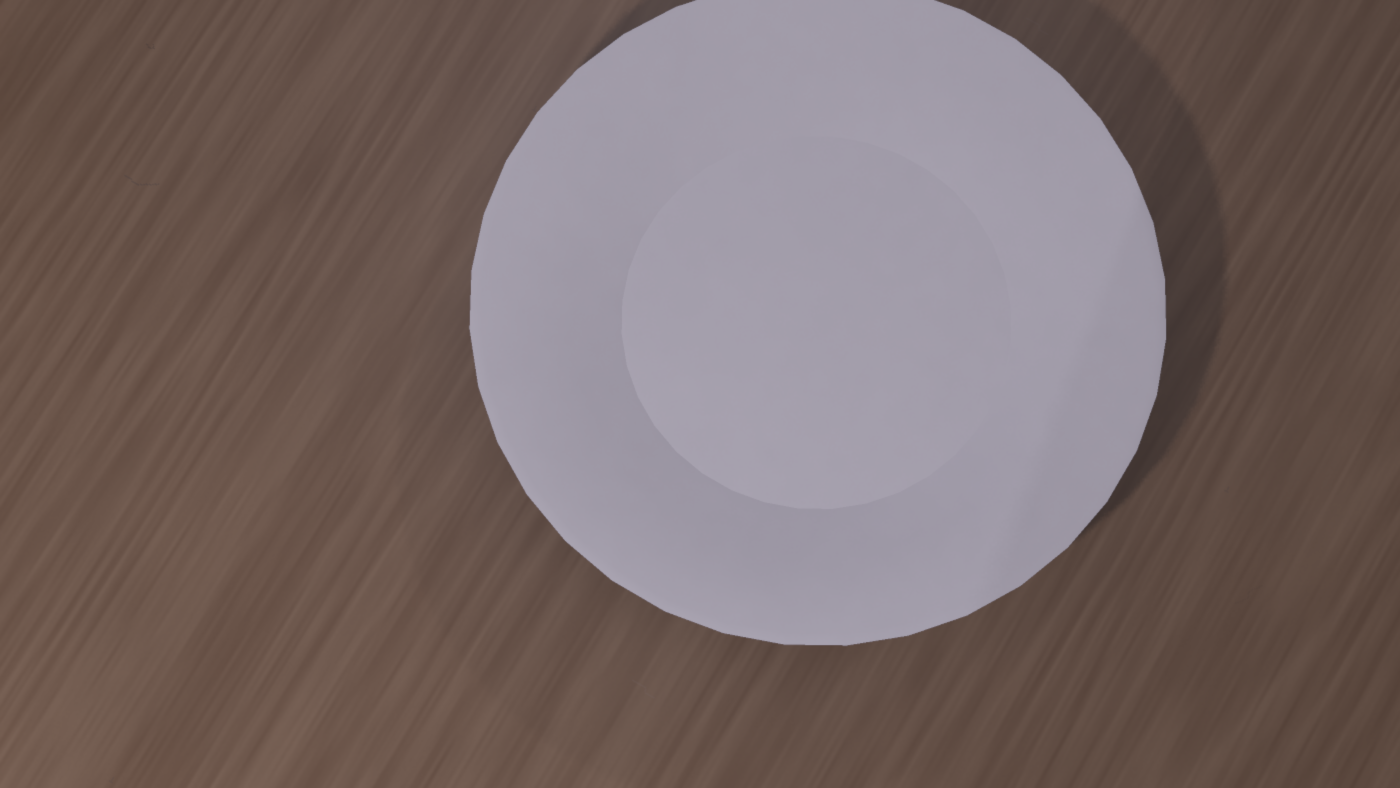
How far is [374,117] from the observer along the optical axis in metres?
1.005

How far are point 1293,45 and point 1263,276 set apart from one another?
0.222 ft

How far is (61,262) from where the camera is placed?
994 millimetres

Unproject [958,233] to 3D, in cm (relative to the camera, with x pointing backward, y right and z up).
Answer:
(-99.1, 7.0, 4.4)

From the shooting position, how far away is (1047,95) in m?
0.987

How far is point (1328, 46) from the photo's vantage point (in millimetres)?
1009

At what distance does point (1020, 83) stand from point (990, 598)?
143 mm

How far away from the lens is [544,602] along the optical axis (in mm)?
968

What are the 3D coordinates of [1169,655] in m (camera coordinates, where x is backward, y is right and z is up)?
(-0.963, 0.124, -0.069)

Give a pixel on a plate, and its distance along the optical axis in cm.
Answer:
(818, 315), 98.5 cm

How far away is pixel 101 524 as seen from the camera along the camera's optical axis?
974 millimetres

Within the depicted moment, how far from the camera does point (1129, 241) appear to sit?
976 mm

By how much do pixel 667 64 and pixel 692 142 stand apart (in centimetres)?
2.2

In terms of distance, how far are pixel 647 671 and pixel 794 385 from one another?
8.7 cm

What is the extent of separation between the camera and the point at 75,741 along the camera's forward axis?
958 mm
